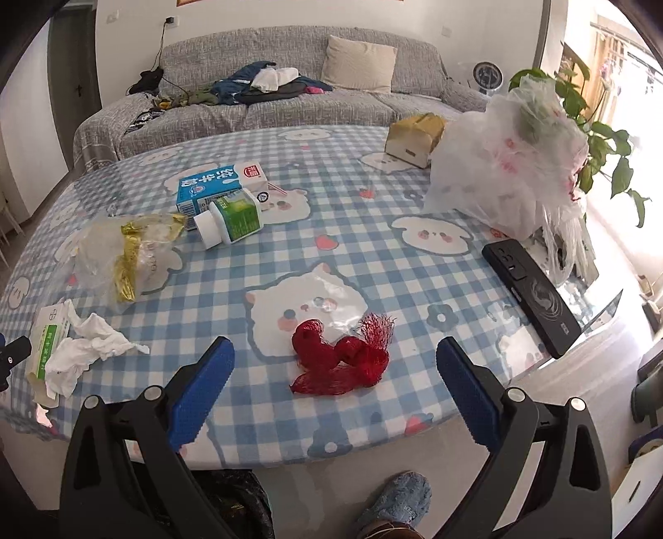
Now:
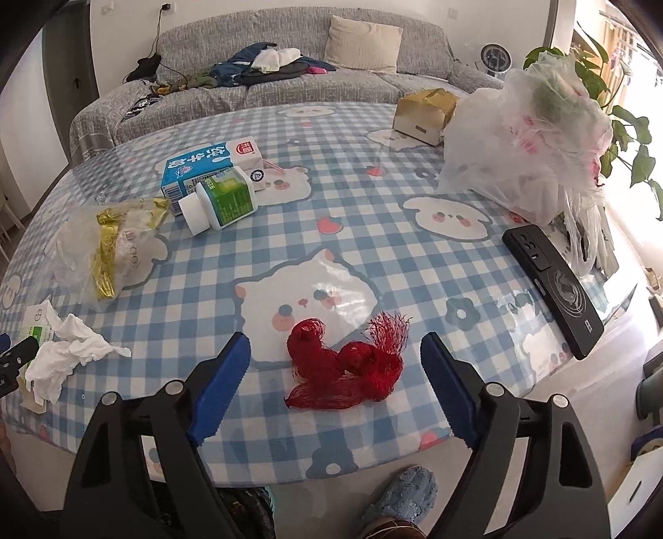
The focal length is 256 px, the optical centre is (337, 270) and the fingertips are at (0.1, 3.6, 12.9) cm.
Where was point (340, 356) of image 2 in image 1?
[336, 349]
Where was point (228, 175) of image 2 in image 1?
[238, 196]
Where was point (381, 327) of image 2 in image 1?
[370, 326]
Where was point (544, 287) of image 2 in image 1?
[520, 294]
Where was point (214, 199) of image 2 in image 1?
[226, 217]
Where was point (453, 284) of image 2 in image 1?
[435, 292]
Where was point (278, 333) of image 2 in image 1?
[283, 332]
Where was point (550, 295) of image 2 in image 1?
[526, 302]
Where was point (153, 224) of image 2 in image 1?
[172, 237]
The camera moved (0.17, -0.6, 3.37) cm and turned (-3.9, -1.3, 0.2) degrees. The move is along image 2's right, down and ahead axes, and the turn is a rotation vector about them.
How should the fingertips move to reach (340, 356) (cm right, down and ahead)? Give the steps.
Same point in image 1: (336, 349)
Lens distortion: small
Without the rotation = (336, 349) rotated by (3.9, 1.3, -0.2) degrees = (342, 330)
Parallax in y = 330 - 356 = -26 px
Pixels from centre = 330 - 270 = 60 px
Depth = (focal length * move down - pixels from centre * move ahead) / parallax = (256 * (-0.6) - 60 * 3.37) / (-26) = (-153.6 - 202.2) / (-26) = -355.8 / (-26) = 13.7 cm
Right of the camera ~ 0.2 cm
Down from the camera ~ 4.8 cm
Offset = (right, down, depth) - fingertips = (0.2, 4.8, 13.7) - (0.1, 3.6, 12.9) = (0.1, 1.2, 0.8) cm
Is that point where the fingertips would close? maybe
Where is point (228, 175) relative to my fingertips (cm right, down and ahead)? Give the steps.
Same point in image 1: (238, 196)
Lens distortion: too large to triangulate
Depth by eye ~ 20.5 cm
Right of the camera ~ -9.9 cm
Down from the camera ~ -8.6 cm
Offset = (right, down, depth) - fingertips = (-9.9, -8.6, 20.5) - (0.1, 3.6, 12.9) = (-10.0, -12.2, 7.6) cm
Is that point where the fingertips would close? no
